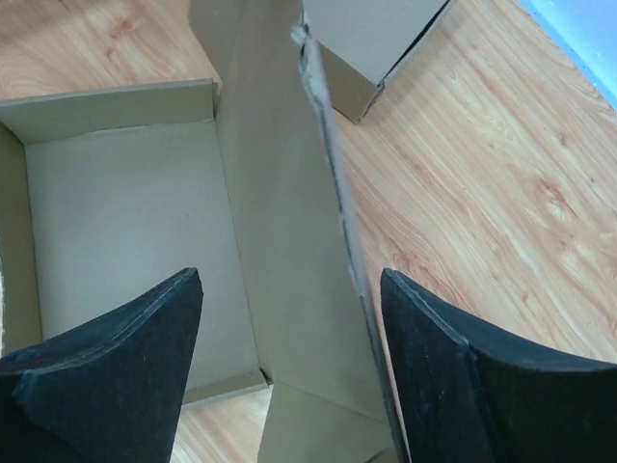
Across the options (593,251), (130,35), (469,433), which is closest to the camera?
(469,433)

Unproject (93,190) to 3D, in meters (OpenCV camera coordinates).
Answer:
(-0.201, -0.038, 0.376)

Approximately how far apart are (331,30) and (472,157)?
206mm

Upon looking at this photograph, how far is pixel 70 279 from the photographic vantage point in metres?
0.356

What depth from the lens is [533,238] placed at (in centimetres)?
45.3

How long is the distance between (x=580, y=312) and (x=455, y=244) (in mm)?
154

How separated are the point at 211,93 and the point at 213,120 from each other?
0.041 metres

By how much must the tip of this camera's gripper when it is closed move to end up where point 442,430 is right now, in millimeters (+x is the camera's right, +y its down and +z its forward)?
(40, 25, -61)

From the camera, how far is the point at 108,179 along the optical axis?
380mm

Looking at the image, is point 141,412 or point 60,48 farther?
point 60,48

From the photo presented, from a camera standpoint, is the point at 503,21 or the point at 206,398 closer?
the point at 206,398

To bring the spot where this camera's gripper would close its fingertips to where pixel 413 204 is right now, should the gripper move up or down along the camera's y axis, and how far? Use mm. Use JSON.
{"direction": "up", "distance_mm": 45}

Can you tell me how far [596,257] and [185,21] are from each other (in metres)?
0.512

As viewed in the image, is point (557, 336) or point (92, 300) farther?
point (557, 336)

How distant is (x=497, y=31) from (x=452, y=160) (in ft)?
0.614

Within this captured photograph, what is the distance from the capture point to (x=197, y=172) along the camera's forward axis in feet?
1.306

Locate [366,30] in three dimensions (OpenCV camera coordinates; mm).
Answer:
(55, -192, 395)

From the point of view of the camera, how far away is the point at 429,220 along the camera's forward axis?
435 millimetres

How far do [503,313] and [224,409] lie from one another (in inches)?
11.46

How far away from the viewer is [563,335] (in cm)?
43.6

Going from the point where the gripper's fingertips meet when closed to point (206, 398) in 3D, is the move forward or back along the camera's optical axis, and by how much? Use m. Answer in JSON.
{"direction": "forward", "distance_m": 0.204}

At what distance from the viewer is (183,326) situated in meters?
0.121

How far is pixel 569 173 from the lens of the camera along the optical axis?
1.573 ft

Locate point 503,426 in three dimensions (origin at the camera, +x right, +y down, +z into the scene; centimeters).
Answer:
(2.9, 3.0, 6.3)

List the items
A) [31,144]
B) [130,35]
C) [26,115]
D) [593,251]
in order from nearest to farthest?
1. [26,115]
2. [31,144]
3. [130,35]
4. [593,251]

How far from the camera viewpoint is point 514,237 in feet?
1.473

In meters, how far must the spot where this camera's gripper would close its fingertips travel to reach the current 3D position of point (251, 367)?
0.249
